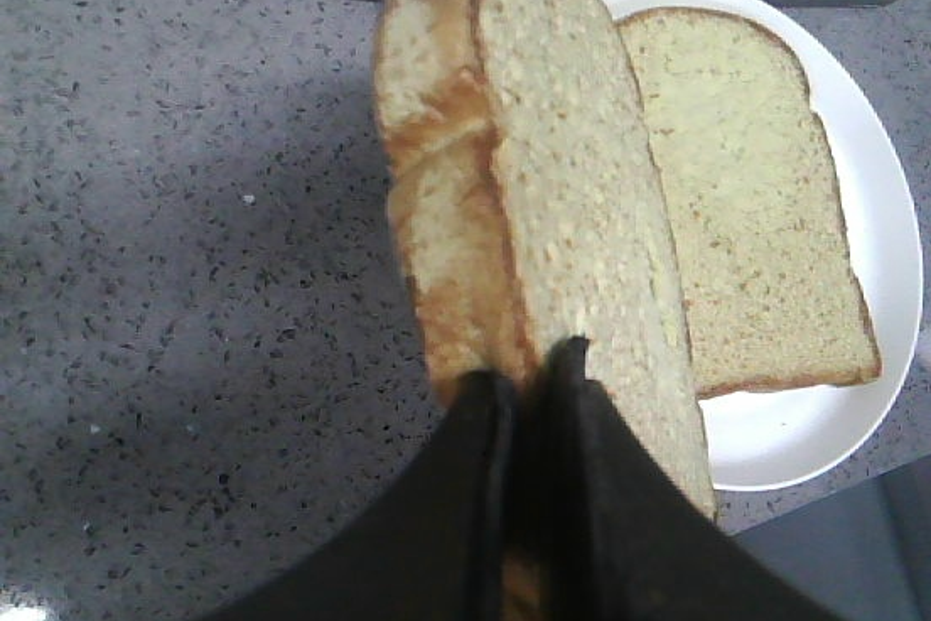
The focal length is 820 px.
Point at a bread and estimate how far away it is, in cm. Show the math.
Position in the image: (778, 313)
Endpoints: (711, 10), (791, 387)
Span in pixels = sqrt((791 - 711)^2 + (387 - 10)^2) = 385 px
True span: about 13.9 cm
Distance from the camera = focal length * true span / span in pixels = 820 * 13.9 / 385 = 29.6 cm
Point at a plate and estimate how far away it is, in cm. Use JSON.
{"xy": [778, 439], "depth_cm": 29.0}
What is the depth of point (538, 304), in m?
0.12
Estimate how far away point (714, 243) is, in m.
0.28
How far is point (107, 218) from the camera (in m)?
0.22
